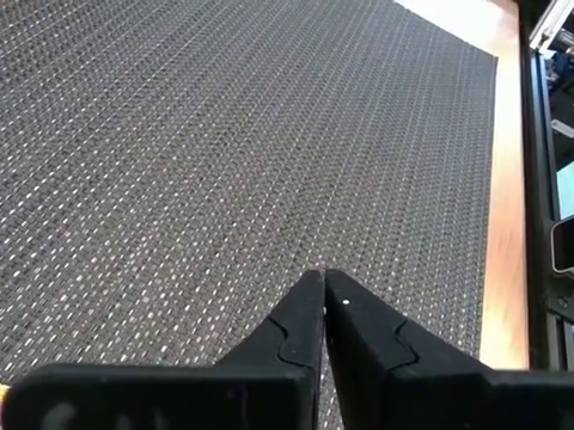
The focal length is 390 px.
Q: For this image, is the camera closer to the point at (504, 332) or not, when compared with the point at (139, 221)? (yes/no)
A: No
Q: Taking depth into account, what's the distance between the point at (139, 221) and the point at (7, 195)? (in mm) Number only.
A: 60
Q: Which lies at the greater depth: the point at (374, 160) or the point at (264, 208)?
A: point at (374, 160)
